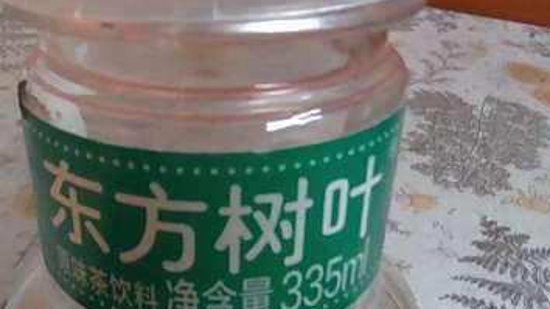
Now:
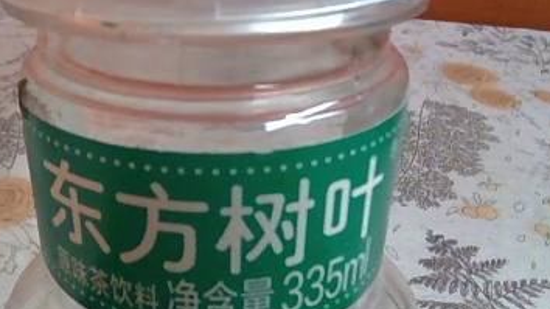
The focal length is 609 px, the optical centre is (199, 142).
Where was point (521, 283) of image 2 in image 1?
out of view
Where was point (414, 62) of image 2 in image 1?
[477, 59]
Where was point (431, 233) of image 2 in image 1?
[485, 219]
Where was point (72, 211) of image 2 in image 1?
on the gripper
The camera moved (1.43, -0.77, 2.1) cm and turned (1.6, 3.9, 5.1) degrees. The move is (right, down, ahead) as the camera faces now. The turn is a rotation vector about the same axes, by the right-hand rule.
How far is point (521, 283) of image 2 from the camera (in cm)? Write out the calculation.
Match in image 1: out of view, so can't triangulate
Estimated depth ≈ 23.5 cm
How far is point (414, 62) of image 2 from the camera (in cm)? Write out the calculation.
Match in image 1: (477, 59)
Lens distortion: small
With the camera's turn undone = (477, 59) rotated by (-1.6, -3.9, -5.1) degrees = (420, 57)
Disparity in x = 420 - 414 = 6 px, too small to triangulate
Estimated depth ≈ 44.0 cm
